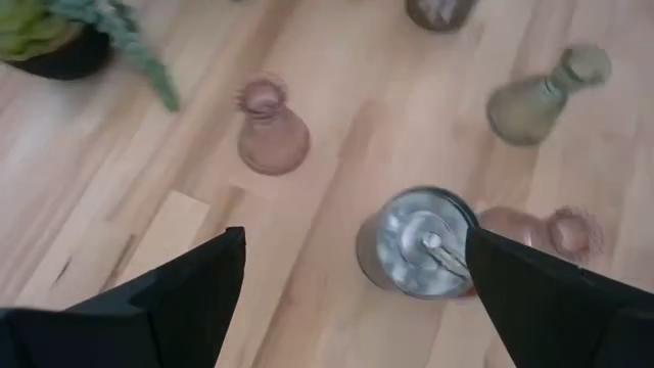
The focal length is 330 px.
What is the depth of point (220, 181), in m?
0.32
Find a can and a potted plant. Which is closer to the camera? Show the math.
Can: at (412, 235), depth ~ 22.4 cm
Potted plant: at (57, 32), depth ~ 27.3 cm
Comparison: 22.4 < 27.3
Answer: can
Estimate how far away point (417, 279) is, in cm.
21.6
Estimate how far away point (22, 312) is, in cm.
3.6
